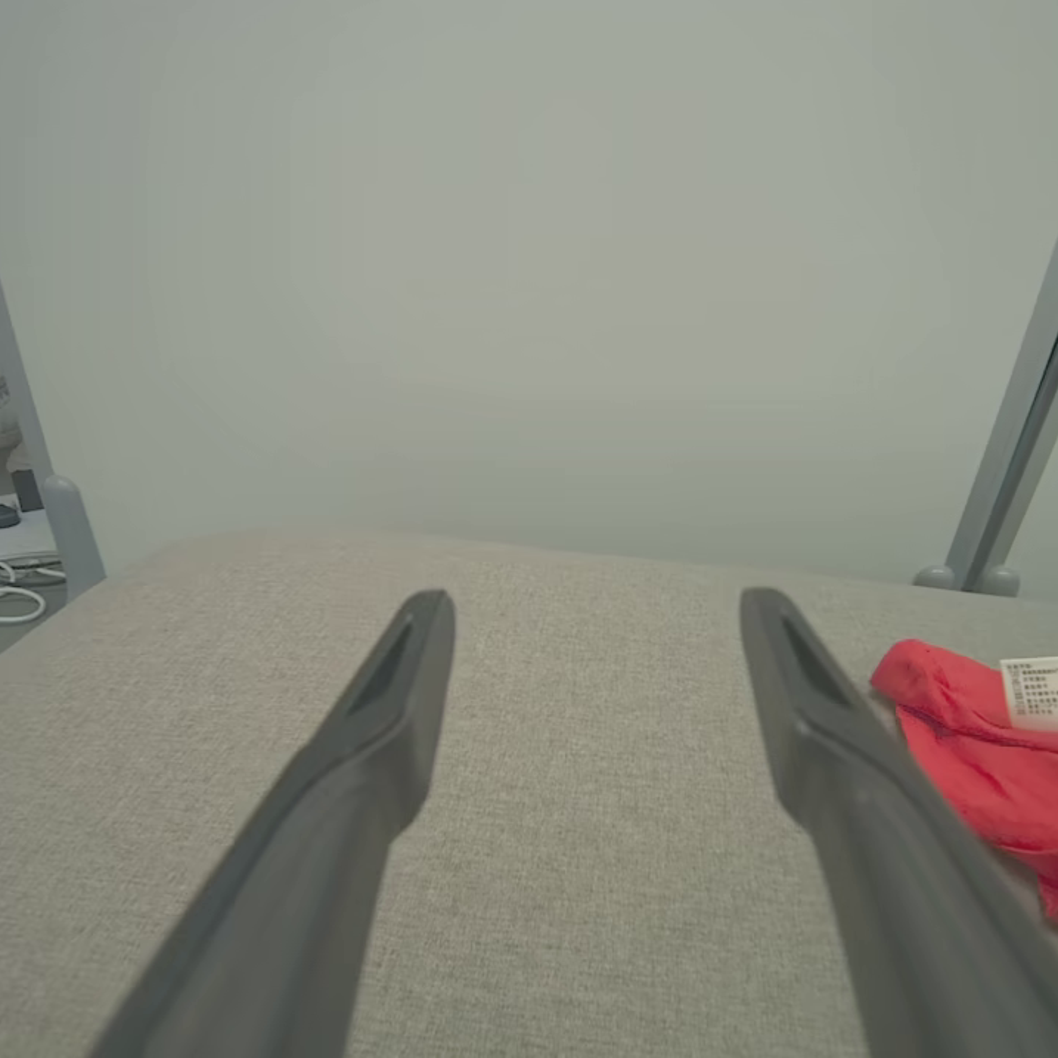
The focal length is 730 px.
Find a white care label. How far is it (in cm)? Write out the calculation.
Position in the image: (1042, 683)
Opposite edges: (1036, 658), (1047, 731)
Apparent size = √((1047 - 1036)² + (731 - 658)²) = 74 px
Actual size ≈ 3.0 cm
Distance = focal length · actual size / apparent size = 730 · 3.0 / 74 = 29.6 cm
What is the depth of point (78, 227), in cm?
65.1
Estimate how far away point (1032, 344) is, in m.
0.65
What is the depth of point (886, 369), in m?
0.67
